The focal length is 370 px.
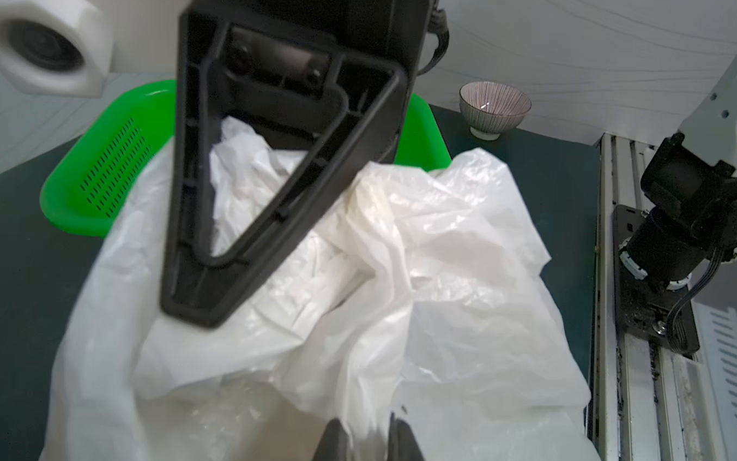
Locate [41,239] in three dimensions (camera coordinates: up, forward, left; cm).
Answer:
(-1.0, 39.8, 35.5)

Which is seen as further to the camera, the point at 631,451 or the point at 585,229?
the point at 585,229

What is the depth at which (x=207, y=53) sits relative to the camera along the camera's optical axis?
0.309 ft

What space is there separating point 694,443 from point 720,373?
0.271 ft

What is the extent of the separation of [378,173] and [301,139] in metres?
0.03

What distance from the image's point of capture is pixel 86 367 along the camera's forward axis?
0.08m

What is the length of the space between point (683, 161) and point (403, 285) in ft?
1.18

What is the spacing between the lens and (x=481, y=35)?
2.010ft

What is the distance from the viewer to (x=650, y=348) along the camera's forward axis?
351mm

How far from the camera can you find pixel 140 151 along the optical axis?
1.407 feet

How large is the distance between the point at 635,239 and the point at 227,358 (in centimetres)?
44.5

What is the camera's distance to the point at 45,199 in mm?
307

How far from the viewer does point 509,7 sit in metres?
0.58

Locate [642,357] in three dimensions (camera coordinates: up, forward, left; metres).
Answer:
(-0.111, 0.340, -0.256)

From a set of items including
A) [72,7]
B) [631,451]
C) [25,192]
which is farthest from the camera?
[25,192]

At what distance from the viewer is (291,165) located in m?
0.10

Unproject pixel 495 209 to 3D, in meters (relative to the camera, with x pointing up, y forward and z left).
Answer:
(0.006, 0.118, -0.041)

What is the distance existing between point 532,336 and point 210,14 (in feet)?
0.42

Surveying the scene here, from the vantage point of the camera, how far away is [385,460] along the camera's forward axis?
0.268ft

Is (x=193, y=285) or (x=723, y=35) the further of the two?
(x=723, y=35)

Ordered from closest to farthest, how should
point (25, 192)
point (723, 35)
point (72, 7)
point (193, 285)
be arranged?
point (193, 285) → point (72, 7) → point (25, 192) → point (723, 35)

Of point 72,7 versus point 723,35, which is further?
point 723,35

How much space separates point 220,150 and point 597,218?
504 mm
